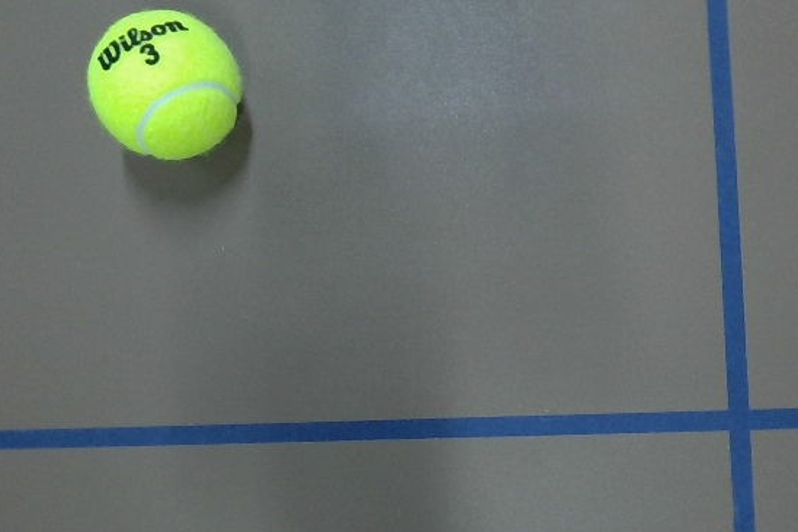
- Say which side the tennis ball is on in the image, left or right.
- Left.
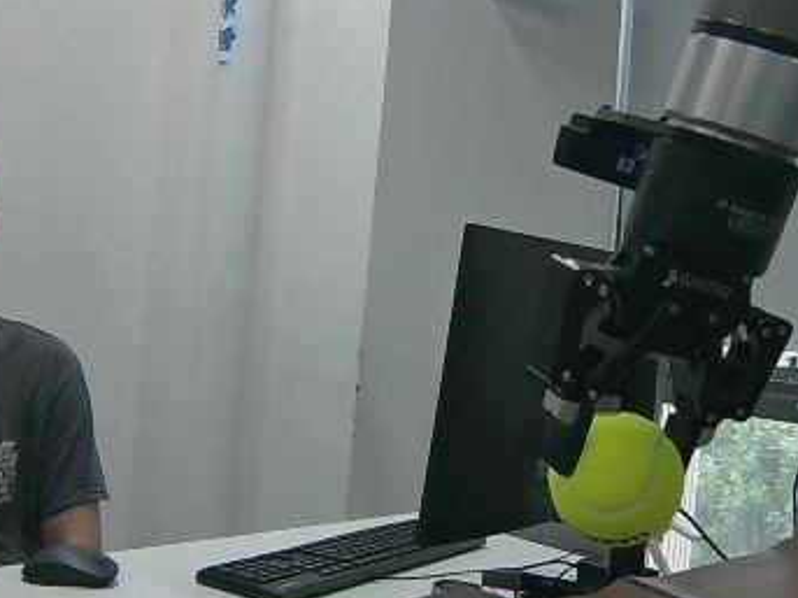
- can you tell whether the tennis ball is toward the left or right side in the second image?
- Right.
